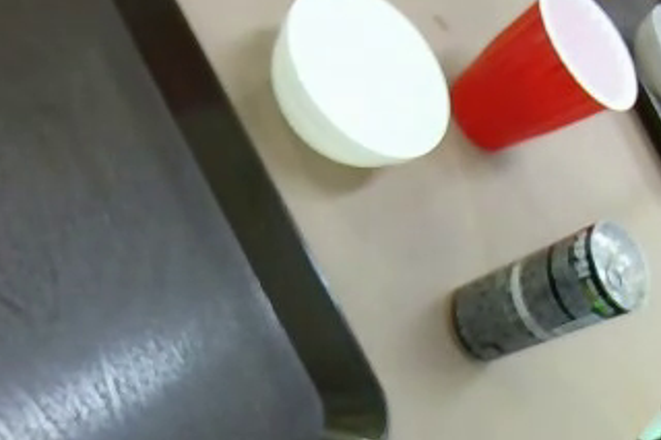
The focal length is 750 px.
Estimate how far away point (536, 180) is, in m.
0.559
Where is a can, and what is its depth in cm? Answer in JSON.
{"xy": [585, 279], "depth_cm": 36.8}
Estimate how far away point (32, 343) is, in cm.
29.5
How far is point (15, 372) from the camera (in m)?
0.287
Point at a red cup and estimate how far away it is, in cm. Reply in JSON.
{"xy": [558, 67], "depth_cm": 43.3}
